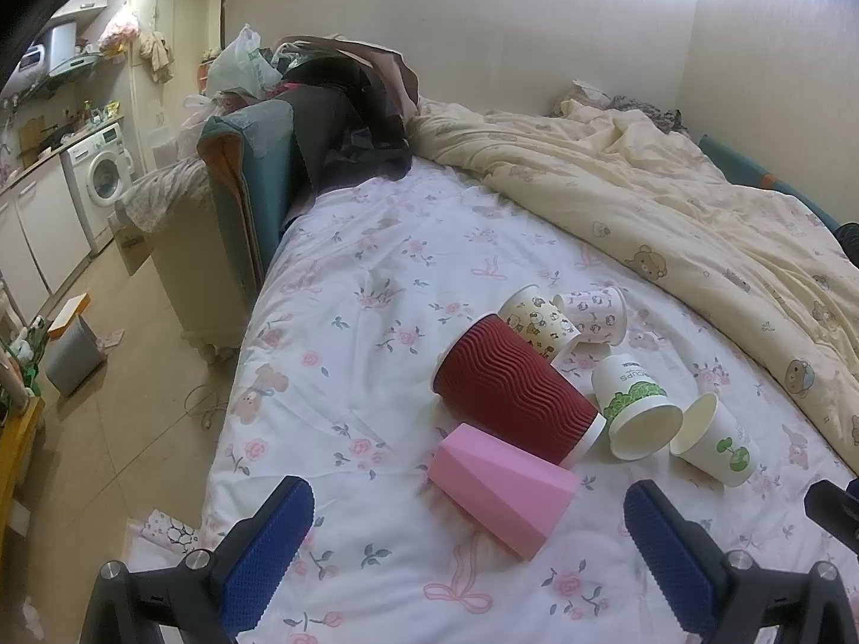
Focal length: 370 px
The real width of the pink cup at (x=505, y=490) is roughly 2.3 inches.
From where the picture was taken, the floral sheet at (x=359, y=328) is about 14.7 inches away.
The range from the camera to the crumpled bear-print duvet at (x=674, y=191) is 27.9 inches.
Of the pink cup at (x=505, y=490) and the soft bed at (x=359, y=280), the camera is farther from the soft bed.
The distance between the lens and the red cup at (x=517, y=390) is 10.8 inches.
